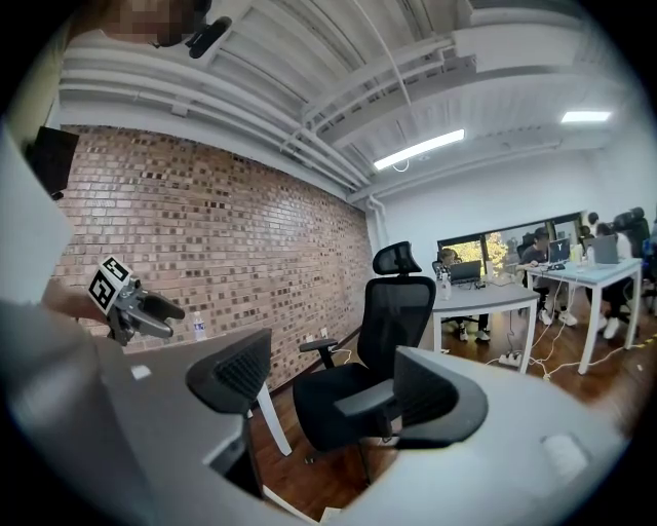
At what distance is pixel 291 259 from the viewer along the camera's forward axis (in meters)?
1.603

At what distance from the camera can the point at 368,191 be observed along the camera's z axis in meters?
2.643

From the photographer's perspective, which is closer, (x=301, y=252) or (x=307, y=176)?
(x=301, y=252)

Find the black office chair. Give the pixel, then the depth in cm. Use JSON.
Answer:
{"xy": [375, 350], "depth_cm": 76.4}

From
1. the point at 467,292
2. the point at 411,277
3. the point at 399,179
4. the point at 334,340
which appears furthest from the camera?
the point at 399,179

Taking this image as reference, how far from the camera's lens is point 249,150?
1.334 metres

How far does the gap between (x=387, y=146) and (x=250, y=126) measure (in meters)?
2.011

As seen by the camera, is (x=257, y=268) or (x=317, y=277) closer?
(x=257, y=268)

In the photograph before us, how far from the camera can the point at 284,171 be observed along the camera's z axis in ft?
5.551

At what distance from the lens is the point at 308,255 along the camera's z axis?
5.967ft

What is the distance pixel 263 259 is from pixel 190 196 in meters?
0.794

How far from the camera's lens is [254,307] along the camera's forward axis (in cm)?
119.0

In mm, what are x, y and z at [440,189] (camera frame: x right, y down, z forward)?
(2144, -1307, 2485)

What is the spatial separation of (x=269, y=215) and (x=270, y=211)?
4.9cm

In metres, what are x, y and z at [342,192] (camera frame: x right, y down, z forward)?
(0.233, -1.203, 2.761)

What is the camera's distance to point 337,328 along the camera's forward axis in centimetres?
199.9

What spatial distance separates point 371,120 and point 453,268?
6.051 feet

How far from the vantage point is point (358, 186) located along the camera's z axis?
2.702 m
